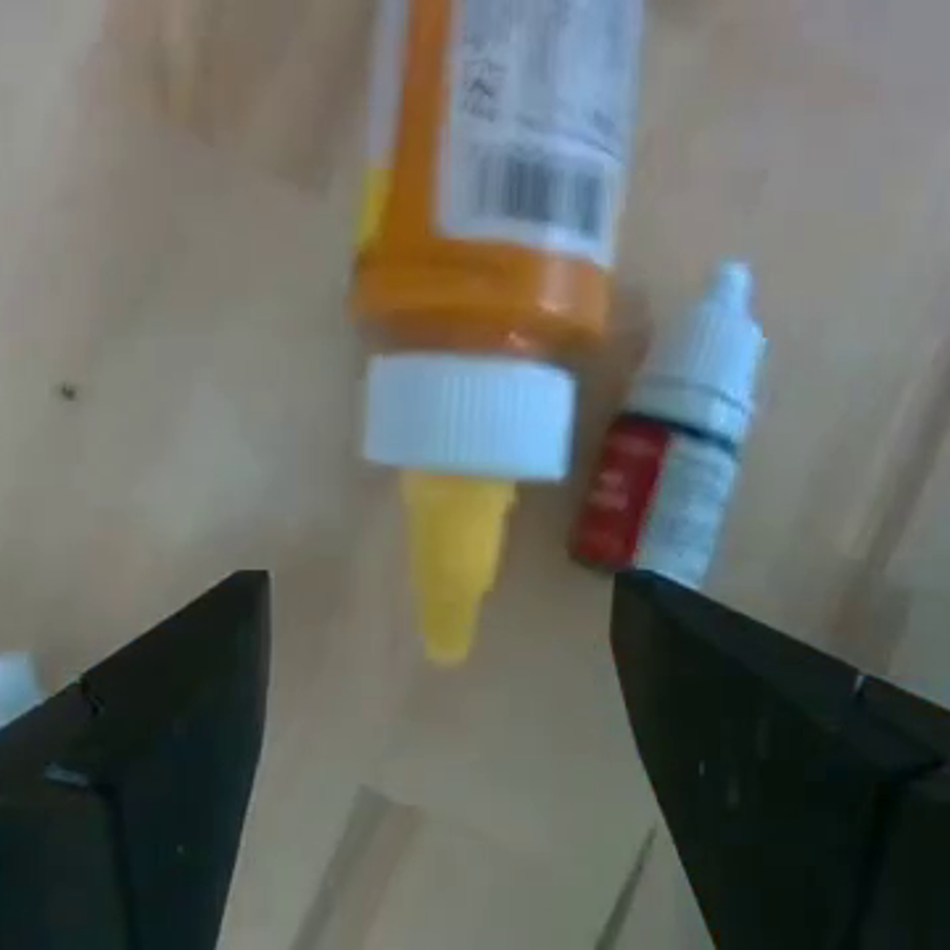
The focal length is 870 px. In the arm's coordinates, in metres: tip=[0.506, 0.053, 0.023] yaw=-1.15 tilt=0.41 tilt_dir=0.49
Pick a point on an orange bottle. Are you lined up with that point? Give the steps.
Orange bottle: pixel (492, 159)
Spot straight below the gripper: (460, 616)
Gap right in the picture ≈ 0.004 m
Gap up in the picture ≈ 0.055 m
Picture right, in the arm's axes = (cos(yaw), sin(yaw)) = (cos(-1.15), sin(-1.15)) = (0.408, -0.913)
Picture up, in the arm's axes = (-sin(yaw), cos(yaw)) = (0.913, 0.408)
Move = gap right · picture right + gap up · picture up = 0.004 · (0.408, -0.913) + 0.055 · (0.913, 0.408) = (0.052, 0.019) m
Target = tip + move = (0.506, 0.053) + (0.052, 0.019) = (0.558, 0.072) m
Distance to move = √(0.052² + 0.019²) = 0.055 m
Lined up (within 0.02 m)? 0.055 ≥ 0.02, so no
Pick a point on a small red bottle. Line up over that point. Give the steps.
Small red bottle: pixel (663, 455)
Spot straight below the gripper: (460, 616)
Gap right in the picture ≈ 0.028 m
Gap up in the picture ≈ 0.021 m
Picture right, in the arm's axes = (cos(yaw), sin(yaw)) = (cos(-1.15), sin(-1.15)) = (0.408, -0.913)
Picture up, in the arm's axes = (-sin(yaw), cos(yaw)) = (0.913, 0.408)
Move = gap right · picture right + gap up · picture up = 0.028 · (0.408, -0.913) + 0.021 · (0.913, 0.408) = (0.031, -0.017) m
Target = tip + move = (0.506, 0.053) + (0.031, -0.017) = (0.537, 0.036) m
Distance to move = √(0.031² + (-0.017)²) = 0.035 m
Already lined up (within 0.02 m)? 0.035 ≥ 0.02, so no
